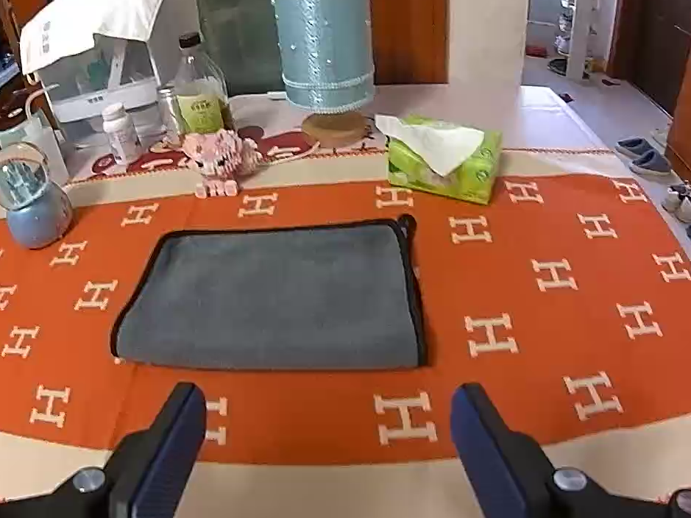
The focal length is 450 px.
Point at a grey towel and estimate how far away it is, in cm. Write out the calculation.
Position in the image: (307, 297)
Edge pixels: (122, 310), (418, 291)
Apparent size = √((418 - 122)² + (310 - 291)²) = 297 px
Physical size ≈ 29.5 cm
Distance = focal length · physical size / apparent size = 450 · 29.5 / 297 = 44.7 cm
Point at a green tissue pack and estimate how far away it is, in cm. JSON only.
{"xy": [471, 181], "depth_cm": 51.0}
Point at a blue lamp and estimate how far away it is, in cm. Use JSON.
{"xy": [324, 12], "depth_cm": 50.2}
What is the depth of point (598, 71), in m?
2.632
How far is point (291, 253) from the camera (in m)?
0.490
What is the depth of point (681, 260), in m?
0.433
